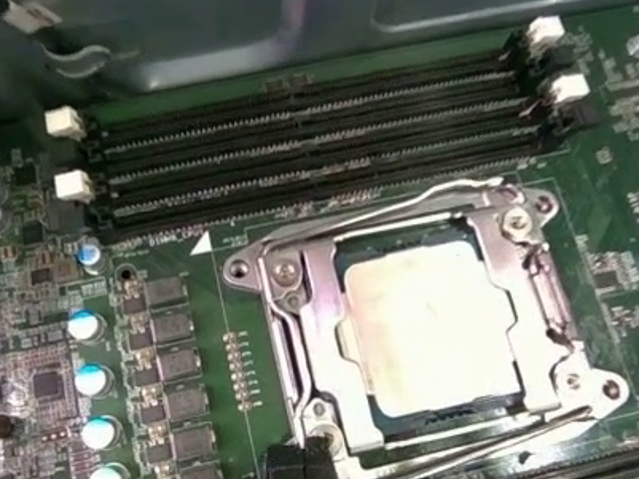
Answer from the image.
| depth of the cpu cover at pixel x=521, y=253 (cm) | 18.7 |
| the thin locking lever at pixel x=526, y=440 depth (cm) | 17.6 |
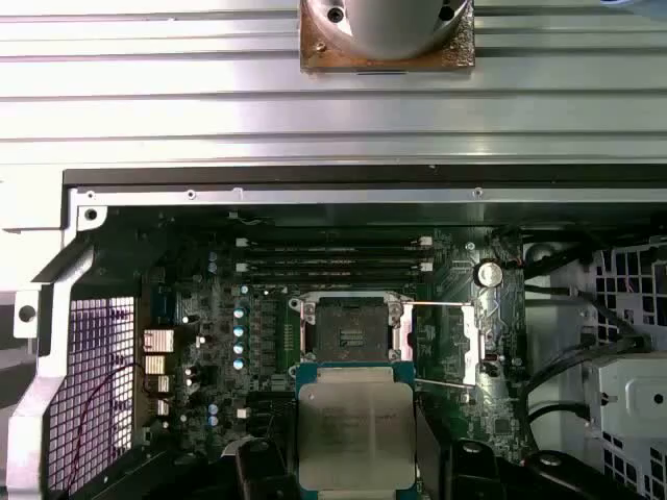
| depth of the cpu cover at pixel x=470, y=357 (cm) | 29.6 |
| point x=500, y=217 depth (cm) | 30.5 |
